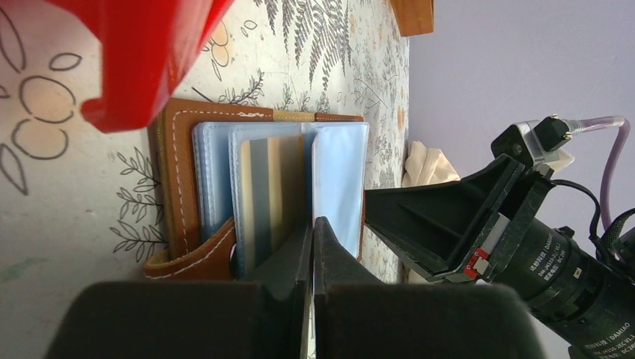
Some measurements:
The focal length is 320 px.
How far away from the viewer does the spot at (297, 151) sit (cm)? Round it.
14 centimeters.
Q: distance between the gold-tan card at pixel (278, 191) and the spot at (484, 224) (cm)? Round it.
15 centimeters.
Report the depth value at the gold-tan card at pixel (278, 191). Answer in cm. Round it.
13 centimeters.
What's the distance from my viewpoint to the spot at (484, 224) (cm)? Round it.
21 centimeters.
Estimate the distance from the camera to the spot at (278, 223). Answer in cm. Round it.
13 centimeters.
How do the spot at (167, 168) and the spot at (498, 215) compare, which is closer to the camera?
The spot at (167, 168).
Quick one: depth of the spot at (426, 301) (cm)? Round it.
3 centimeters.
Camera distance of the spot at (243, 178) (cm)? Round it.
11 centimeters.
